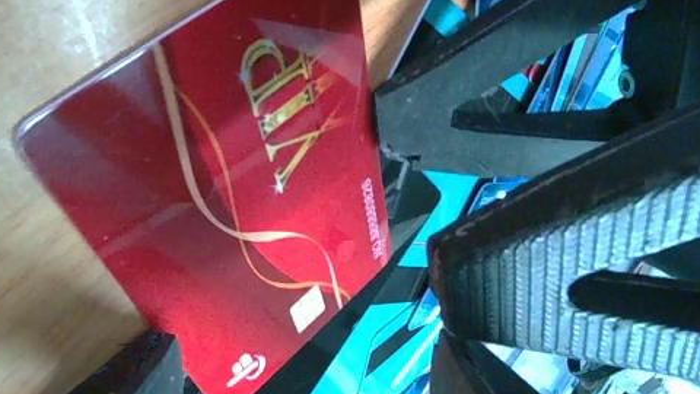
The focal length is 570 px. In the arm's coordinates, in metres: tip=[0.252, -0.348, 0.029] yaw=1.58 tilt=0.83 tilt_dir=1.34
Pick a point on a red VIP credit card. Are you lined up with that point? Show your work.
Red VIP credit card: pixel (222, 194)
Spot straight below the gripper: (237, 302)
Gap right in the picture: about -0.001 m
Gap up in the picture: about 0.027 m
Picture right, in the arm's axes = (cos(yaw), sin(yaw)) = (cos(1.58), sin(1.58)) = (-0.009, 1.000)
Picture up, in the arm's axes = (-sin(yaw), cos(yaw)) = (-1.000, -0.009)
Move = gap right * picture right + gap up * picture up = -0.001 * (-0.009, 1.000) + 0.027 * (-1.000, -0.009) = (-0.027, -0.001) m
New position = tip + move = (0.252, -0.348) + (-0.027, -0.001) = (0.225, -0.349) m
Length of the move = sqrt((-0.027)^2 + (-0.001)^2) = 0.027 m
Lined up (within 0.02 m)? 0.027 >= 0.02, so no
